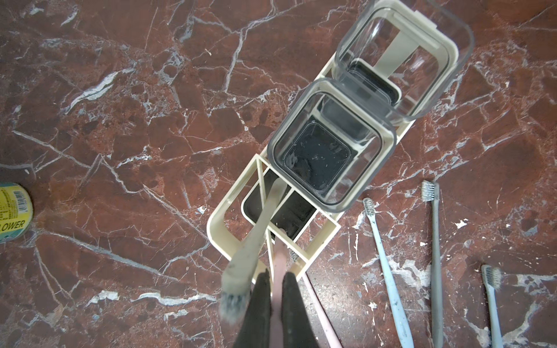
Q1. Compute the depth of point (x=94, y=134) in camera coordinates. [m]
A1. 0.285 metres

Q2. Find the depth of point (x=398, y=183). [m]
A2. 0.245 metres

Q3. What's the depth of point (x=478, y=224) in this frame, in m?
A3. 0.236 metres

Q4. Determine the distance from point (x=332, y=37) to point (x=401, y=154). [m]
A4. 0.166 metres

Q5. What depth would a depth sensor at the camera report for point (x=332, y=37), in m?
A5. 0.254 metres

